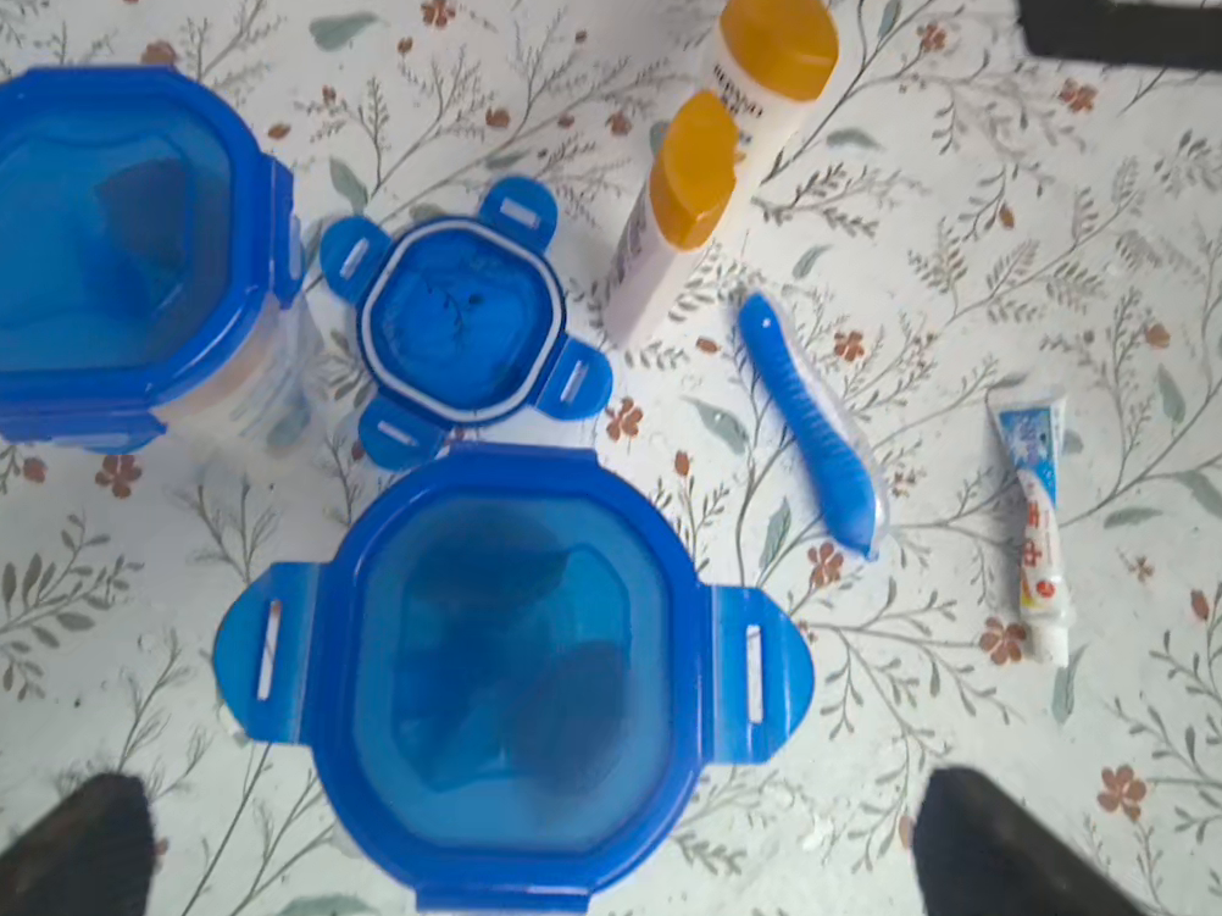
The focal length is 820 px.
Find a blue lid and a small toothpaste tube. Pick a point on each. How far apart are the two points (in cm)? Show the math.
Blue lid: pixel (512, 689), depth ≈ 16.8 cm
Small toothpaste tube: pixel (1025, 410), depth ≈ 33.4 cm
Offset in the image plane ≈ 20.5 cm
Depth offset = 33.4 − 16.8 = 16.6 cm
Total distance = √(offset in the image plane² + depth offset²) = √(20.5² + 16.6²) = 26.4 cm
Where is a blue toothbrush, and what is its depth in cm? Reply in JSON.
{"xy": [854, 501], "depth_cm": 31.5}
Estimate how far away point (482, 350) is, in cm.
33.5
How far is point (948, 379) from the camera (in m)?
0.348
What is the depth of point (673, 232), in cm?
25.2
